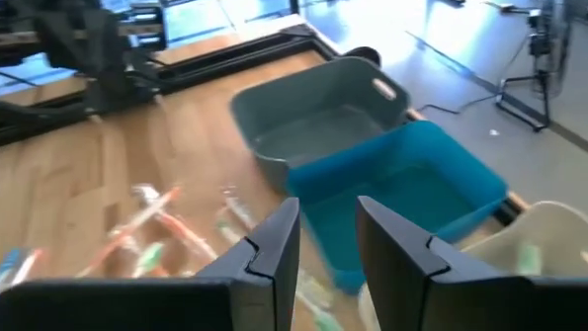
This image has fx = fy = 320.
- the teal bin located at (x=410, y=168) lateral offset from jaws: Right 12 cm.
- depth to the teal bin located at (x=410, y=168): 40 cm.
